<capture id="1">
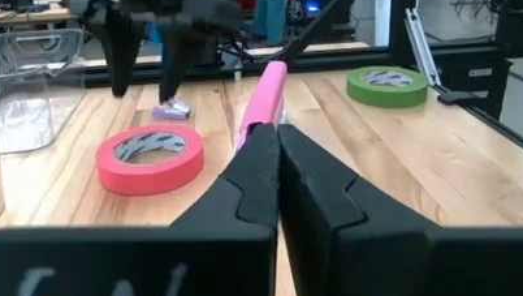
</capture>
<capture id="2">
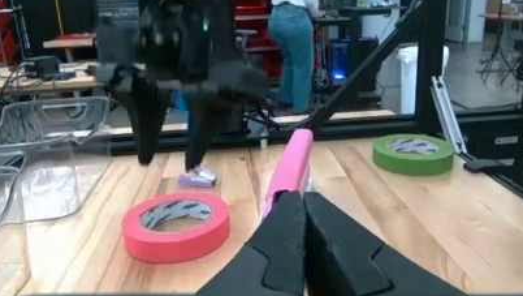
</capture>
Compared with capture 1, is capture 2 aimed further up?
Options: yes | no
yes

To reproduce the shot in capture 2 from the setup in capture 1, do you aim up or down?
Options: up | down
up

